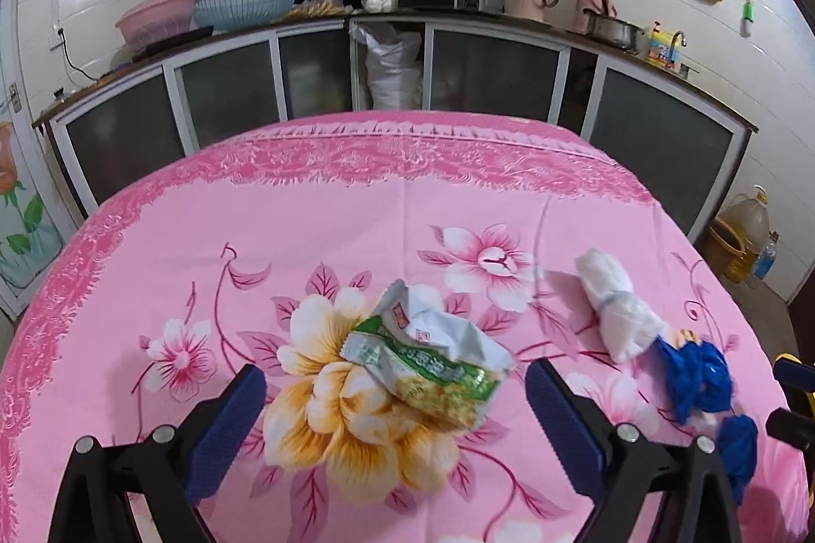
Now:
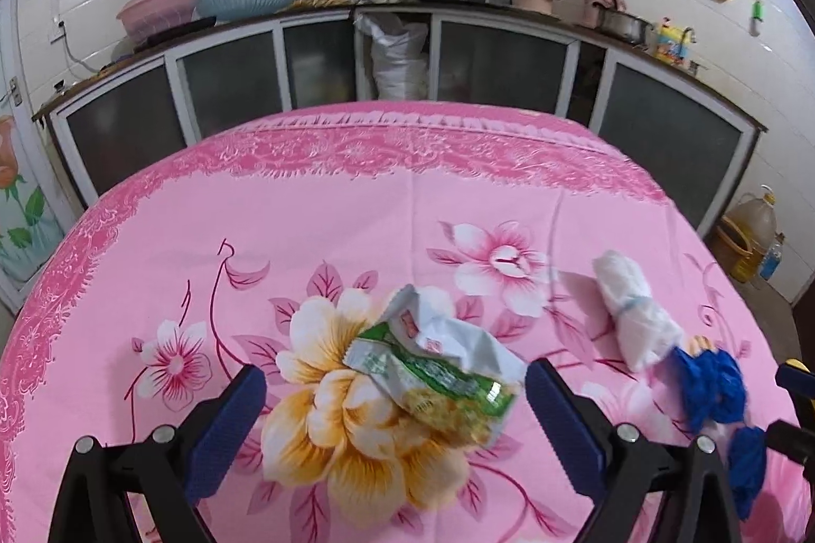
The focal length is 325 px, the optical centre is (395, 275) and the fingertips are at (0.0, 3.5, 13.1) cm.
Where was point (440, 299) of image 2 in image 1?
[430, 295]
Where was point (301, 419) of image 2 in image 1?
[301, 407]
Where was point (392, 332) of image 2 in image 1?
[385, 324]
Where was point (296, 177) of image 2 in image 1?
[294, 185]
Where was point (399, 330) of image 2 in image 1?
[391, 322]
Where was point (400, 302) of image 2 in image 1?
[391, 295]
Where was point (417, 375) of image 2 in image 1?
[408, 364]
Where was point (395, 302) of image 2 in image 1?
[387, 296]
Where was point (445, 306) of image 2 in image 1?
[434, 301]
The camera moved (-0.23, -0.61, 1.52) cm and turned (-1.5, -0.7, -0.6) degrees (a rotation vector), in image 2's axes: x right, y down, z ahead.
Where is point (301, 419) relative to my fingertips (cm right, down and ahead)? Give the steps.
Same point in image 1: (301, 407)
Lens distortion: too large to triangulate
Depth ≈ 15.3 cm
Right of the camera ≈ -4.9 cm
Down from the camera ≈ 7.5 cm
Offset = (right, down, depth) − fingertips = (-4.9, 7.5, 15.3) − (0.0, 3.5, 13.1) = (-4.9, 4.0, 2.2) cm
If I closed now, would that point be between the fingertips? no
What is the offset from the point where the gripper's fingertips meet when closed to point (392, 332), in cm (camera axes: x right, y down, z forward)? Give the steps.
Same point in image 1: (385, 324)
Lens distortion: small
Corrected for the turn = (385, 324) rotated by (1.5, 0.7, 0.6) degrees = (389, 315)
Disparity in y = 315 − 332 = -17 px
Pixels from centre = 315 − 275 = 40 px
Depth = (focal length × move down − pixels from centre × move ahead) ÷ disparity = (325 × (-0.61) − 40 × 1.52) ÷ (-17) = (-198.25 − 60.8) ÷ (-17) = -259.05 ÷ (-17) = 15.2 cm
Right of the camera = (x − centre x) × depth ÷ focal length = (392 − 395) × 15.2 ÷ 325 = -0.1 cm
Down from the camera = (y − centre y) × depth ÷ focal length = (332 − 275) × 15.2 ÷ 325 = 2.7 cm
Offset = (right, down, depth) − fingertips = (-0.1, 2.7, 15.2) − (0.0, 3.5, 13.1) = (-0.1, -0.8, 2.1) cm
If I closed now, would that point be between the fingertips? no
